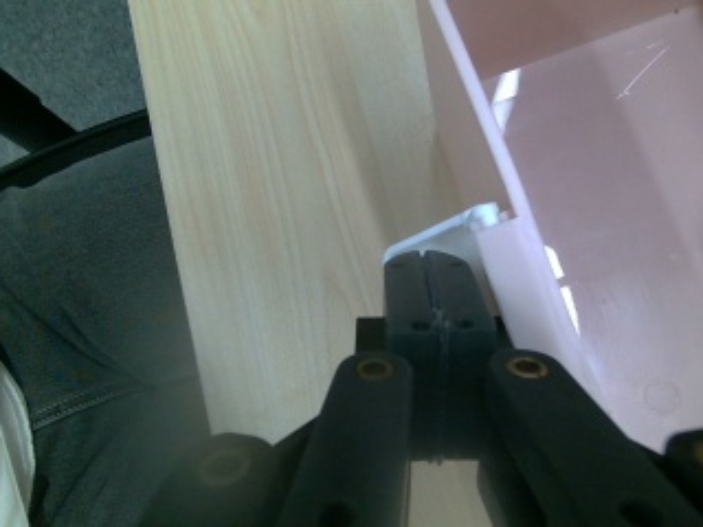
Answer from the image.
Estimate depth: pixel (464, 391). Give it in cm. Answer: Around 8.1 centimetres
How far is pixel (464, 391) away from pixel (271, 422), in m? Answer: Around 0.157 metres
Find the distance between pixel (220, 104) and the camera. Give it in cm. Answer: Around 24.2 centimetres
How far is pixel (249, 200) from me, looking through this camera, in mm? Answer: Around 233 millimetres
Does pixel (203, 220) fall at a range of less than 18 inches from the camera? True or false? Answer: True
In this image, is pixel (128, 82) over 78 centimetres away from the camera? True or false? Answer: True
